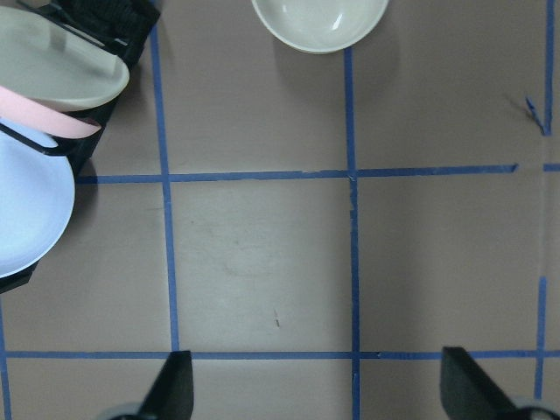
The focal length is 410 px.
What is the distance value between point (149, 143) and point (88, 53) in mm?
121

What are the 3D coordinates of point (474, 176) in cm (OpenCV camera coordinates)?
(24.1, -4.4, 50.9)

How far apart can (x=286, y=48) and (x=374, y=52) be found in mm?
108

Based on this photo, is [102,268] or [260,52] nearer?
[260,52]

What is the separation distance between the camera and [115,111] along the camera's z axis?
51.4cm

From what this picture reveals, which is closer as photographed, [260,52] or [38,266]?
[260,52]

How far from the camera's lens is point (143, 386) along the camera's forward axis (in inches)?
21.74

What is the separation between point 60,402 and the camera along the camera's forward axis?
1.830ft

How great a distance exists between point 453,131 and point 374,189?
120mm

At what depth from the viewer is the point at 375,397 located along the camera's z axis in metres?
0.544

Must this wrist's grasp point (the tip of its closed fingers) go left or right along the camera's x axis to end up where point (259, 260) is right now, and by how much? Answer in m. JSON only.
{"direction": "left", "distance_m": 0.042}

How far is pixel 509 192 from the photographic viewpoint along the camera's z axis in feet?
1.671

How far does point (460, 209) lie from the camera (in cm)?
51.4

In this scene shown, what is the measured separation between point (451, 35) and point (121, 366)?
603 millimetres

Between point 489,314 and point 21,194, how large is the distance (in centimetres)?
61.5

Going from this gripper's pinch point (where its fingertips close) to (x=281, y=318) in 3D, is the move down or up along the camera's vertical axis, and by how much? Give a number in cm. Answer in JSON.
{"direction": "down", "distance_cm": 8.3}

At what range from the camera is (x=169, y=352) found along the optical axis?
0.546 m

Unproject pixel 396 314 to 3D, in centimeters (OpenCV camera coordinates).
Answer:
(15.0, 13.5, 53.2)

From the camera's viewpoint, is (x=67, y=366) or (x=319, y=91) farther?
(x=67, y=366)

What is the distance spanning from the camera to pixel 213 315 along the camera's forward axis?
21.23 inches

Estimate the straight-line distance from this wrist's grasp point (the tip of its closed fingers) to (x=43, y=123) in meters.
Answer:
0.349

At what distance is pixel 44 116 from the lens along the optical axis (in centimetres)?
37.2

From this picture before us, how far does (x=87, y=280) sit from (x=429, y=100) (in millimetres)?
499

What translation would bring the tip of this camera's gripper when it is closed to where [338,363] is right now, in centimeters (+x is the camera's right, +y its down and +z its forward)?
(6.2, 14.5, 38.1)

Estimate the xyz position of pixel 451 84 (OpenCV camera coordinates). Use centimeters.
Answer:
(20.8, -15.7, 49.9)
